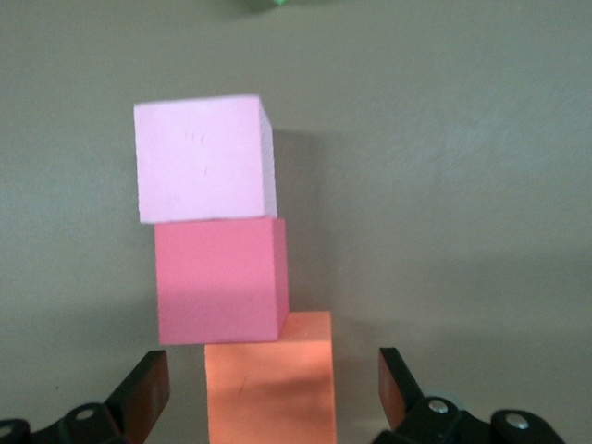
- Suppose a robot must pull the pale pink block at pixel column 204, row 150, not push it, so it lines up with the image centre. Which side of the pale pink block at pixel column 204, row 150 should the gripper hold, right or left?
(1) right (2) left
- 1
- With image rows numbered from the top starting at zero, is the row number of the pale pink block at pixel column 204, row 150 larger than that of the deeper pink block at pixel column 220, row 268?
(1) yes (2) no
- 2
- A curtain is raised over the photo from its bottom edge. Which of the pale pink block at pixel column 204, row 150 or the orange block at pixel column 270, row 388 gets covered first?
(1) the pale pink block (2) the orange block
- 2
